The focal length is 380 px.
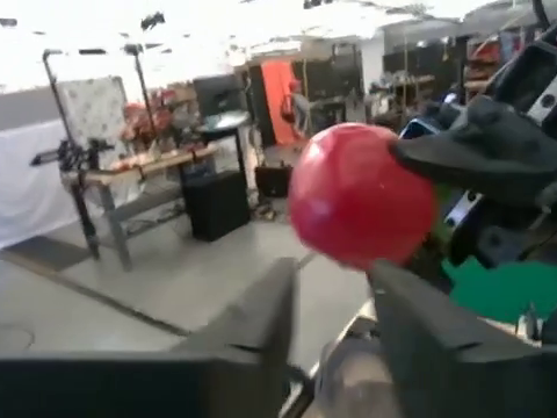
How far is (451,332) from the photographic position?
0.062 meters

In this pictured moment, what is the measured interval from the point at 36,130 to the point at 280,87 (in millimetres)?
2997

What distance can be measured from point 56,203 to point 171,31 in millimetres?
2512

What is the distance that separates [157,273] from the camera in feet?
10.977

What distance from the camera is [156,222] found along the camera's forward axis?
3841mm

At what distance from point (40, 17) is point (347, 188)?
5302 millimetres

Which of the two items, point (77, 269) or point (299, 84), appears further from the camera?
point (299, 84)

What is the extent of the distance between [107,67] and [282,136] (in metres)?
2.355

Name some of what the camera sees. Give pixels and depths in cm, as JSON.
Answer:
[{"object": "fruit", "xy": [361, 195], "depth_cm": 14.9}]

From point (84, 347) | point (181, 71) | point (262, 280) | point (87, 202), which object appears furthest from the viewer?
point (181, 71)

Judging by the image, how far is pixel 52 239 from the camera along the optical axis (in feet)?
15.048

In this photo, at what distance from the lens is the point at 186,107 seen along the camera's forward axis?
4.308 meters

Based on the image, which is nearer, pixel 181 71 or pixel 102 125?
pixel 102 125

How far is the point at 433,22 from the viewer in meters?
4.646

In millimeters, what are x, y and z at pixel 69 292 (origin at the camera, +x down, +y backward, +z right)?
(695, -3239, -1747)

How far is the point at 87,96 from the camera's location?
144.87 inches

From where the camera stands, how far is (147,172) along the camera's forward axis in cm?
342.2

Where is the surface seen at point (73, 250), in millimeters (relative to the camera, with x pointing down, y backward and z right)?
(442, -4154, -2188)
